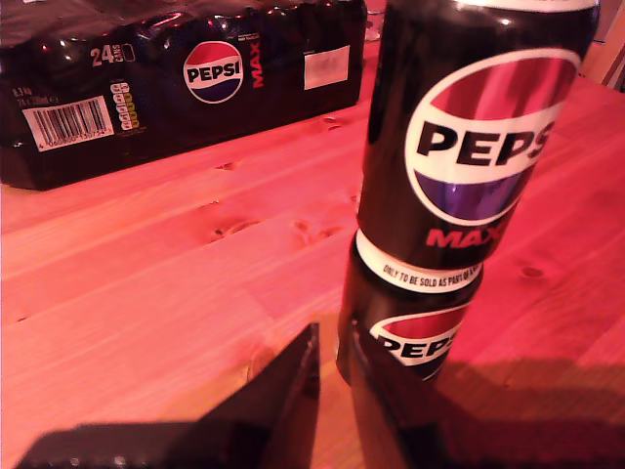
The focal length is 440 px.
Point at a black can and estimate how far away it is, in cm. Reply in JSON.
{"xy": [476, 73], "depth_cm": 12.2}
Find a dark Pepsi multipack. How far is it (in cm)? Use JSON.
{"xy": [113, 85], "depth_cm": 37.0}
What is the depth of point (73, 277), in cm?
31.8
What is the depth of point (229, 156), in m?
0.445
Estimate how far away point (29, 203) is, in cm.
37.2
